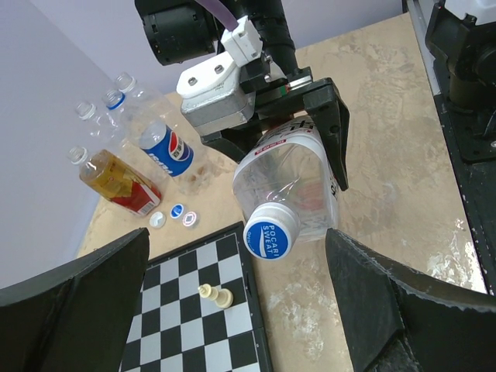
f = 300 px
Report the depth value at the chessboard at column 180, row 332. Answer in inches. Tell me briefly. 16.4 inches.
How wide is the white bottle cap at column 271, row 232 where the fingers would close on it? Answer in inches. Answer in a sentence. My estimate is 1.1 inches.
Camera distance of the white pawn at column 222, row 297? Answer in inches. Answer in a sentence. It's about 15.6 inches away.
